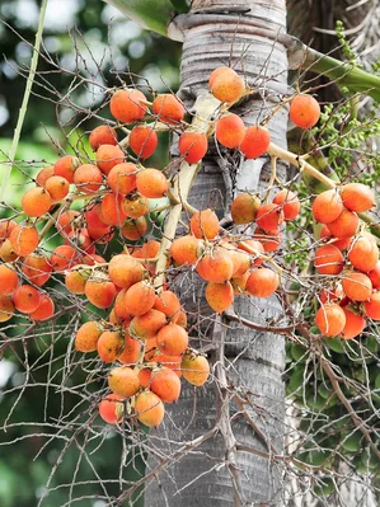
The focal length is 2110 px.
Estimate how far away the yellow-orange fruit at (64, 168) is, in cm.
271.0
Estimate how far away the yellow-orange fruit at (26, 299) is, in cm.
271.4
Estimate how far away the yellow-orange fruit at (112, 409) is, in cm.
263.9
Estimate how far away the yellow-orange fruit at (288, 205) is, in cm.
270.0
